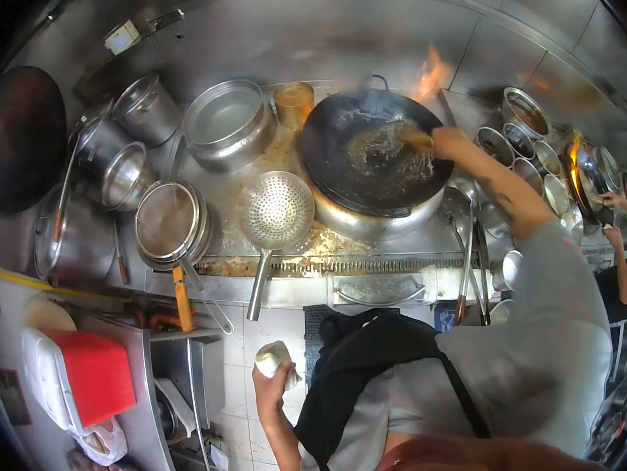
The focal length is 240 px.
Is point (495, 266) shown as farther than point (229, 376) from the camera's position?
No

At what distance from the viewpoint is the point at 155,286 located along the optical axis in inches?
29.18

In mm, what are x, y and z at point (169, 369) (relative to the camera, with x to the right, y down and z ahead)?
(-795, 719, 991)

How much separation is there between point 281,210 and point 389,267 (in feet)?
1.267

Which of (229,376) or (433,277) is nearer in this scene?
(433,277)

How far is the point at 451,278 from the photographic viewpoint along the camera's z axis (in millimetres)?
628

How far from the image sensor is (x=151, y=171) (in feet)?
2.648

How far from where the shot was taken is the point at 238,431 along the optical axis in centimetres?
113.2

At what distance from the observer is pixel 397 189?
64.9cm

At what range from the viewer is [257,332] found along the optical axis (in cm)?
139.0

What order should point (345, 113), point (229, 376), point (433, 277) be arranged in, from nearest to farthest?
point (433, 277)
point (345, 113)
point (229, 376)

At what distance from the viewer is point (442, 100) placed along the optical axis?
0.871 metres

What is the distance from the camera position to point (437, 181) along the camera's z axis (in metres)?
0.591

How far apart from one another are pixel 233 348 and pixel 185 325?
0.966m

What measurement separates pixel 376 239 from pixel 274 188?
36.4 centimetres

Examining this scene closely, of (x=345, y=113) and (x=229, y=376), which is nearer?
(x=345, y=113)

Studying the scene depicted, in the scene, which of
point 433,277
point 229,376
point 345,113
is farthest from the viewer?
point 229,376

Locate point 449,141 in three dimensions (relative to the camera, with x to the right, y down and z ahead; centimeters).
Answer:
(28.1, -19.9, 41.5)

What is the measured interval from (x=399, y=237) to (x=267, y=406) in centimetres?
63.6

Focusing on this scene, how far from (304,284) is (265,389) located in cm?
33.9

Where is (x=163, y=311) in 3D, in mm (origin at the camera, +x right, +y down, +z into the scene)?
(-940, 463, 1229)

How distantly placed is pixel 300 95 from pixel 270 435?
1.023m

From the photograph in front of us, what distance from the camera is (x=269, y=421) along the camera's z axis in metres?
0.359
